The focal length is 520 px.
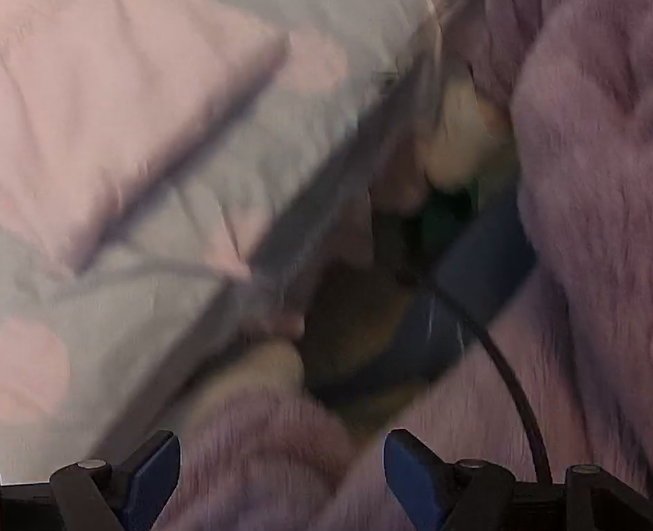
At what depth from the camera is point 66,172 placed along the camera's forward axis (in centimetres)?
33.7

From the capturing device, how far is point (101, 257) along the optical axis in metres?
0.320

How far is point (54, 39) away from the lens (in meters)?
0.375

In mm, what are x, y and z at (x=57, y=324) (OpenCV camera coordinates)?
(-172, 35, 300)

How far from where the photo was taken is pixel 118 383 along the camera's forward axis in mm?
297

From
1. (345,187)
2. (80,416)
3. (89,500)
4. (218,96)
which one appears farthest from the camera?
(345,187)

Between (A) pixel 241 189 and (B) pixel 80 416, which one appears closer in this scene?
(B) pixel 80 416

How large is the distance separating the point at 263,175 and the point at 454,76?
28.9 cm

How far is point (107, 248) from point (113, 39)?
19.3cm

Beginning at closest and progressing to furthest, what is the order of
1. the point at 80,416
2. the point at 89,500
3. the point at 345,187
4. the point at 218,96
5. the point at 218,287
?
the point at 89,500 < the point at 80,416 < the point at 218,287 < the point at 218,96 < the point at 345,187

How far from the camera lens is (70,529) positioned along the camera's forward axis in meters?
0.067

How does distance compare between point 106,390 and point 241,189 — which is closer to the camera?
point 106,390

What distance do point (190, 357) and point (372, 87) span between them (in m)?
0.254

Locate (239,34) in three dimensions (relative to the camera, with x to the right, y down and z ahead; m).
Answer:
(-0.070, -0.195, 0.402)

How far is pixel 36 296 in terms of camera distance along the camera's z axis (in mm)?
303

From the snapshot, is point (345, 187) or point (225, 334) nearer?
point (225, 334)

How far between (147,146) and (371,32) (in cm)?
21.8

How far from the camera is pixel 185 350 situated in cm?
32.4

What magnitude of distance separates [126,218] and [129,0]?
8.48 inches

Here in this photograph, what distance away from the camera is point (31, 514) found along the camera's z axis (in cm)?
7.7

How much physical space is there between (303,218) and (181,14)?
0.699 ft

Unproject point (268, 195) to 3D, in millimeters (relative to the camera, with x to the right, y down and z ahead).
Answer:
(-39, -49, 356)

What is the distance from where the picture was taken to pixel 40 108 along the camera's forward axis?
35.3 cm
